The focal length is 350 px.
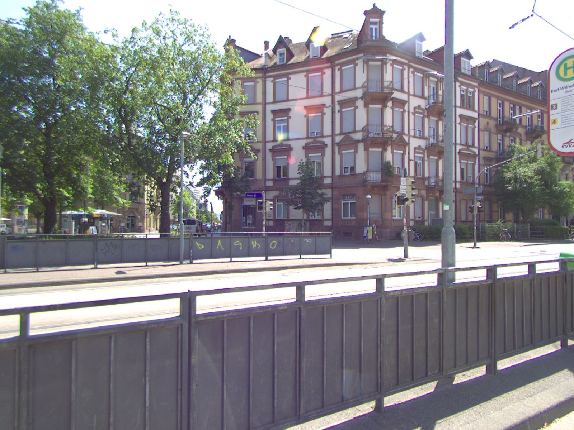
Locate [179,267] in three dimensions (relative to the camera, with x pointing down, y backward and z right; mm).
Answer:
(1418, -9876, -3044)

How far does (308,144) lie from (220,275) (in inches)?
969

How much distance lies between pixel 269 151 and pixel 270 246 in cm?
2214

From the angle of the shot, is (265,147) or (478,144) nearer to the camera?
(265,147)

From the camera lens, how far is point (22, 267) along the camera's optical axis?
948 cm

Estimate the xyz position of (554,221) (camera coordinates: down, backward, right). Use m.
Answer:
(0.75, -42.61, 31.19)

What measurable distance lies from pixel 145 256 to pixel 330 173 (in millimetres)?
23235

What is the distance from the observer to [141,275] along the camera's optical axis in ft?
29.4

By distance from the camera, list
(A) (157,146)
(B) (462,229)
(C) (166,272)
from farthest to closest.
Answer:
(B) (462,229)
(A) (157,146)
(C) (166,272)

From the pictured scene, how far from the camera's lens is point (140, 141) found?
748 inches

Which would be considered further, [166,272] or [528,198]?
[528,198]

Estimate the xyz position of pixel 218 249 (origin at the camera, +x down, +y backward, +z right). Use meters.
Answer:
(1.15, -12.20, -2.38)

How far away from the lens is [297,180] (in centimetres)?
2782

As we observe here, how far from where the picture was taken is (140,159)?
707 inches

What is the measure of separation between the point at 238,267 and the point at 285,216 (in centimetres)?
2323

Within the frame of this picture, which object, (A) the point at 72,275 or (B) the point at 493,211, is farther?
(B) the point at 493,211

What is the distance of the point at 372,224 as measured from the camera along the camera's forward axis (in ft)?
97.0

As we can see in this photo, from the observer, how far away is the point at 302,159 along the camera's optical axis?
33.1 m

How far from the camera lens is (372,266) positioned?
467 inches

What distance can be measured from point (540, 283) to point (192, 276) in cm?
759

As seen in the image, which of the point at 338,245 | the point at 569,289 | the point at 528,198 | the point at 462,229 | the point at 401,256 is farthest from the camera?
the point at 528,198

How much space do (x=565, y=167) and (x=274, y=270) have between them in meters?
53.9

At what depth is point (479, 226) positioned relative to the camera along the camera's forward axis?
3151 cm
